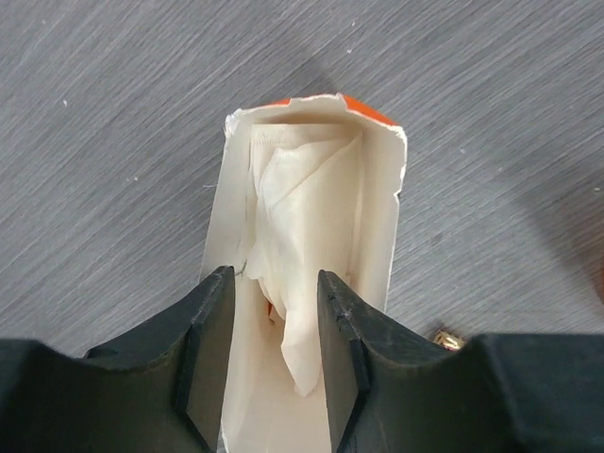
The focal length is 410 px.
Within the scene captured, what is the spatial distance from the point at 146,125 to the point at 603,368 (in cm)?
28.3

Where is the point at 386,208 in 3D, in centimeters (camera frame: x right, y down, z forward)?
(2.9, -0.6, 14.3)

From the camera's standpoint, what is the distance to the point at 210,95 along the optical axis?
262 millimetres

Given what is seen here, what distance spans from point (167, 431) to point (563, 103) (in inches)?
10.35

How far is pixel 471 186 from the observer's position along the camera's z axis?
0.25 m

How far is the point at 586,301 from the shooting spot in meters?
0.26

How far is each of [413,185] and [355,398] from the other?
202 millimetres

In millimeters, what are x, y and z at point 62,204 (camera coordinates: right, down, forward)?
(-179, -17, 294)

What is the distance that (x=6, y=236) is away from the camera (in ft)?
1.01

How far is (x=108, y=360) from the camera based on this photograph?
66 mm

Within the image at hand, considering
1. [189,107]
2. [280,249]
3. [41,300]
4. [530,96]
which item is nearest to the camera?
[280,249]

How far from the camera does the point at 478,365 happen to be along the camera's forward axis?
3.7cm

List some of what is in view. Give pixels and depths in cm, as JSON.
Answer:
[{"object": "box", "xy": [244, 189], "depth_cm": 15.8}]

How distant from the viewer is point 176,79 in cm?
26.3

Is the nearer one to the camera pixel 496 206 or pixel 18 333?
pixel 496 206

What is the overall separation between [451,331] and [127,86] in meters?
0.27

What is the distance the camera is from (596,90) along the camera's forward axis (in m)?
0.23

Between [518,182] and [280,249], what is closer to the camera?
[280,249]
